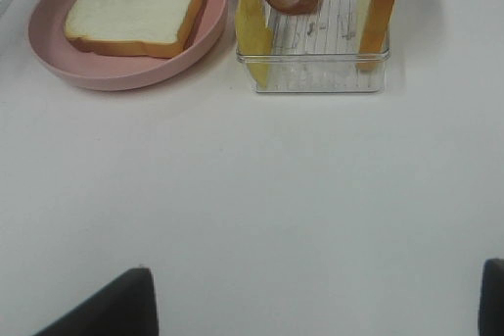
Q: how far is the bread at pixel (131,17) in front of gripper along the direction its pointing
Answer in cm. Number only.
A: 41.4
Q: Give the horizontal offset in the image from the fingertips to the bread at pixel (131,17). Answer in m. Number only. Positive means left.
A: 0.172
